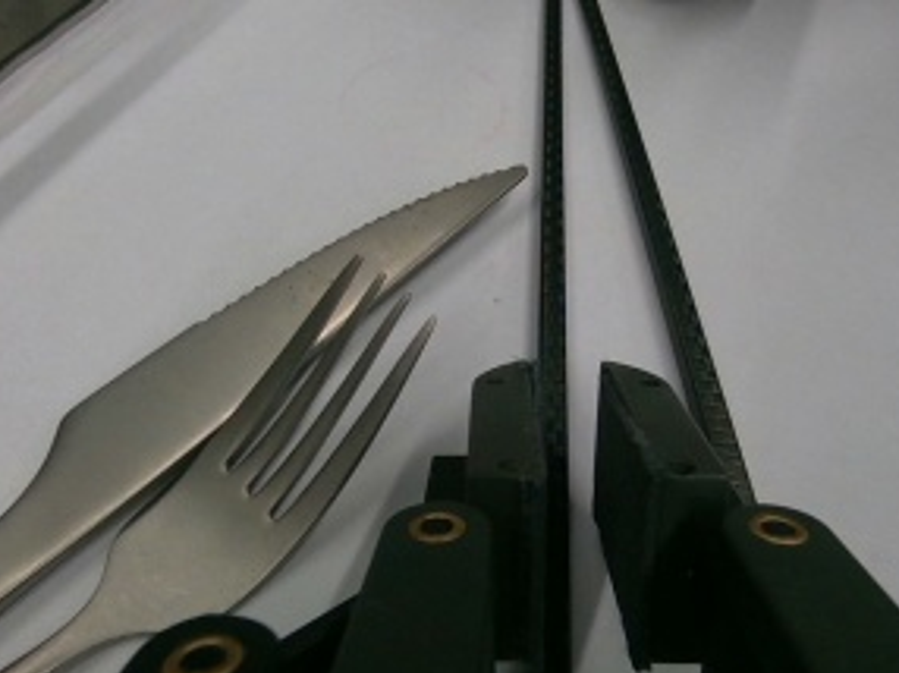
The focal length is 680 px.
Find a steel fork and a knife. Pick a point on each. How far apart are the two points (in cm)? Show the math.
Steel fork: at (193, 555), depth ≈ 10.4 cm
Knife: at (124, 438), depth ≈ 11.1 cm
Gap across the image ≈ 2.3 cm
Depth gap = 11.1 − 10.4 = 0.7 cm
Total distance = √(gap across the image² + depth gap²) = √(2.3² + 0.7²) = 2.4 cm
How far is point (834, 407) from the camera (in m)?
0.128
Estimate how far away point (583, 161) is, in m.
0.158
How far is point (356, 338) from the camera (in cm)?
12.9
